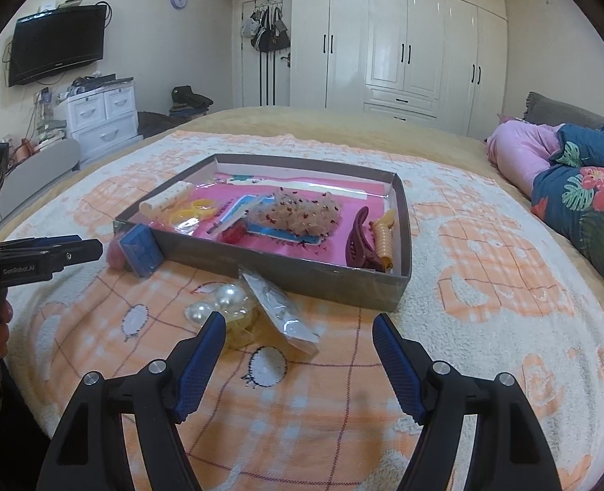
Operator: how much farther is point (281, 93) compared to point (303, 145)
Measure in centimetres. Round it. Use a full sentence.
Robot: Along the optical axis, point (281, 93) lies beyond point (303, 145) by 222 cm.
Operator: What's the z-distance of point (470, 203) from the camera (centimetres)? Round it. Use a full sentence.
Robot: The distance from the camera to point (470, 203) comes out to 36 cm.
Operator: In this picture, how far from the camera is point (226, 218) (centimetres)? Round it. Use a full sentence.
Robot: Point (226, 218) lies at roughly 29 cm from the camera.
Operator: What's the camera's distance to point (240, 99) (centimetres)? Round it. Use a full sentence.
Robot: The distance between the lens and point (240, 99) is 296 cm.
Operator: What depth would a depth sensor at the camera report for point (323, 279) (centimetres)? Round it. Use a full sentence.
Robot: Point (323, 279) sits 18 cm from the camera.
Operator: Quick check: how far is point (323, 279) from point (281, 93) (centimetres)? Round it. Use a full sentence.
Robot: The distance from point (323, 279) to point (281, 93) is 326 cm.
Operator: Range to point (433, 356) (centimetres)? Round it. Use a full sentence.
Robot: In camera coordinates, point (433, 356) has a depth of 14 cm.
